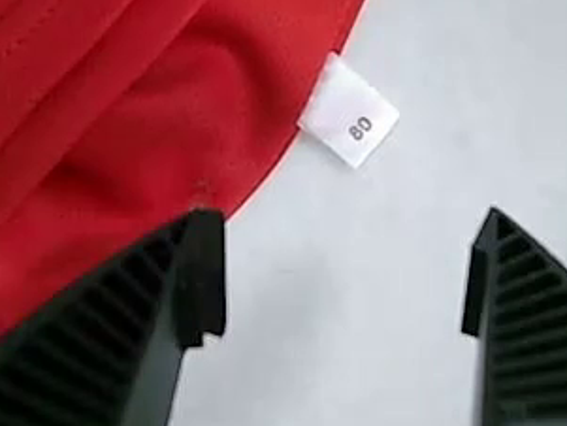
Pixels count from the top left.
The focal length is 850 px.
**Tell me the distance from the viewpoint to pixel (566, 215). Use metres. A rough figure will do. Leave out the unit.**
0.16

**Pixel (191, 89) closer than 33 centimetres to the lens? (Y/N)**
Y

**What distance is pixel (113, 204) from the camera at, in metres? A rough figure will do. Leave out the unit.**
0.16

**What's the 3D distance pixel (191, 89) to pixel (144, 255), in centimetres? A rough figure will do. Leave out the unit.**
5

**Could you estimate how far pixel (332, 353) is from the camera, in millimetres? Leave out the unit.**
176

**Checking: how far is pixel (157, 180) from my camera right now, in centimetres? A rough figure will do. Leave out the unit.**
16

